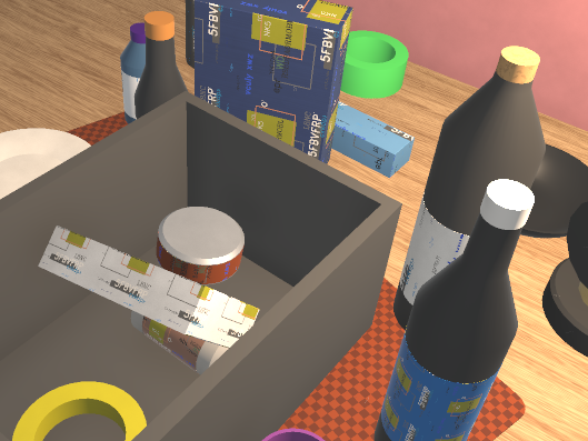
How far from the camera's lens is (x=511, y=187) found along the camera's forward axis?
18.93 inches

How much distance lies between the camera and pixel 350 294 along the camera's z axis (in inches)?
26.11

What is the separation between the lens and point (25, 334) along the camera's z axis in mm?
711

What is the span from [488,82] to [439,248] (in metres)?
0.159

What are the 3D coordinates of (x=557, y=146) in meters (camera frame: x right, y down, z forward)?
(0.367, -0.104, 1.048)

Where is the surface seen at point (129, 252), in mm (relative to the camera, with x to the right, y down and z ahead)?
(-177, 35, 793)

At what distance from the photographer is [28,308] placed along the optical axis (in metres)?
0.696

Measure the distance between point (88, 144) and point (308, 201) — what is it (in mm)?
356

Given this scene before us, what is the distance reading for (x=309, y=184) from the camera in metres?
0.703

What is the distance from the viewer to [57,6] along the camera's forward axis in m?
1.220

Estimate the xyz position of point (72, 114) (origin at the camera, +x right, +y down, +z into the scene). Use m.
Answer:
(-0.301, -0.144, 1.002)

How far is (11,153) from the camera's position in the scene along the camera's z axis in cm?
91.9

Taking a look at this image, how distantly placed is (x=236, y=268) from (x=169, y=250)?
7.1cm

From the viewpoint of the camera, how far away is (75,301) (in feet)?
2.469

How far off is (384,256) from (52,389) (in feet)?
1.085

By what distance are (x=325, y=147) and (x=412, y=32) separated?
348 mm

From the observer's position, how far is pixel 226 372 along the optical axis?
51.3cm
